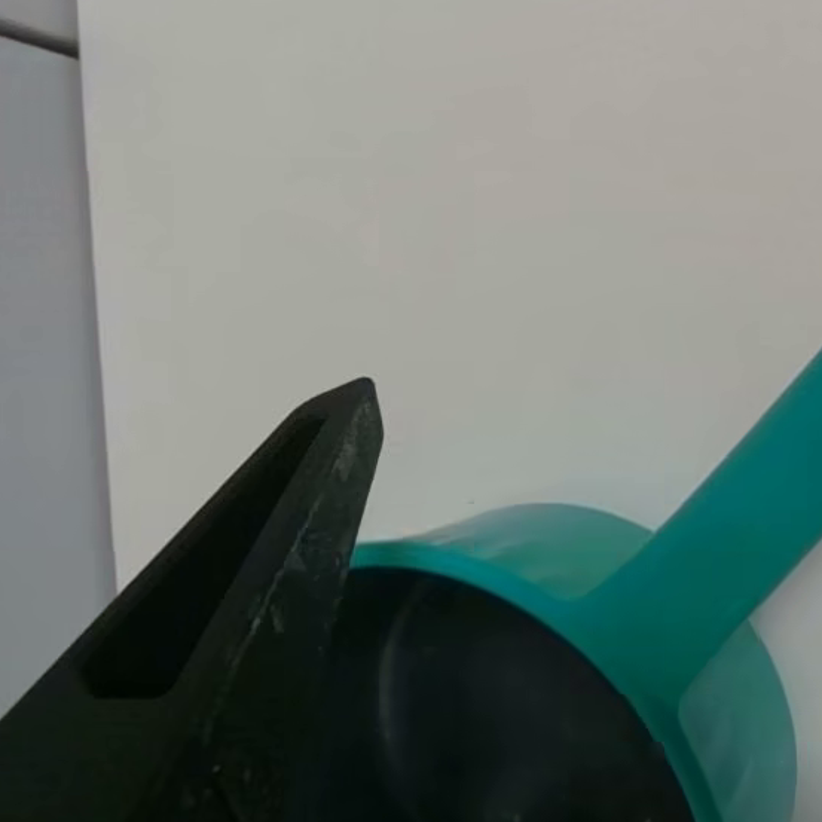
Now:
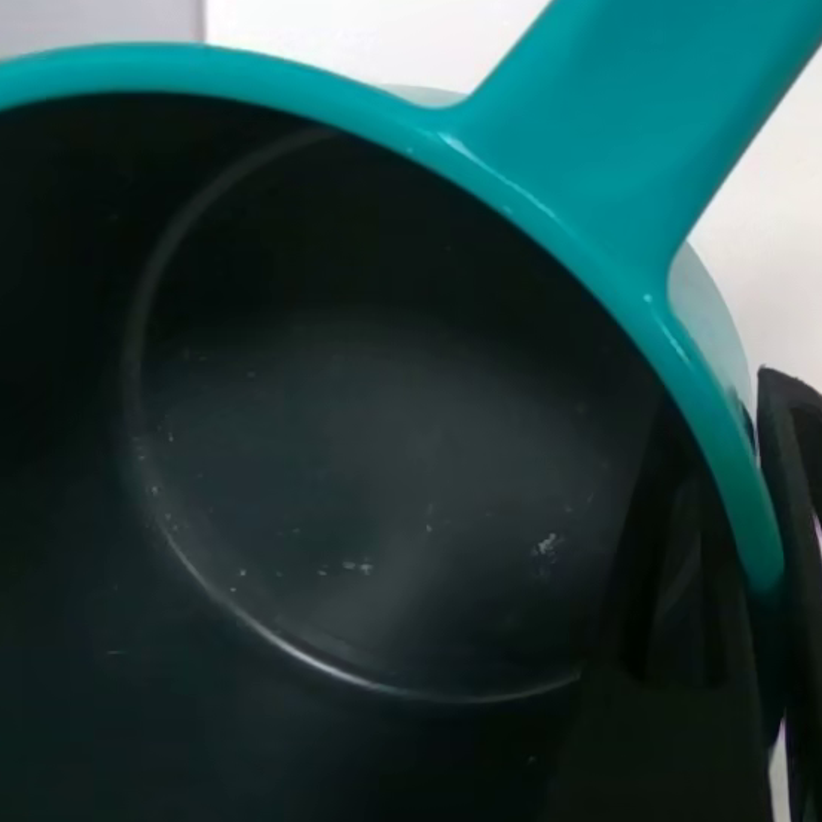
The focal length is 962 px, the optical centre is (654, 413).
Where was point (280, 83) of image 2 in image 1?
moved
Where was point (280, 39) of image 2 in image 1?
out of view
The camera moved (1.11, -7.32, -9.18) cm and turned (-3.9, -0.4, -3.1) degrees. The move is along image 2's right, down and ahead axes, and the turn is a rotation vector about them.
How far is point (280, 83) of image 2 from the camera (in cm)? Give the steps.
Same point in image 1: it moved, so can't triangulate
Estimated depth ~ 8.4 cm
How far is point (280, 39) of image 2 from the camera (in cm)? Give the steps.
Same point in image 1: out of view, so can't triangulate
Estimated depth ~ 31.4 cm
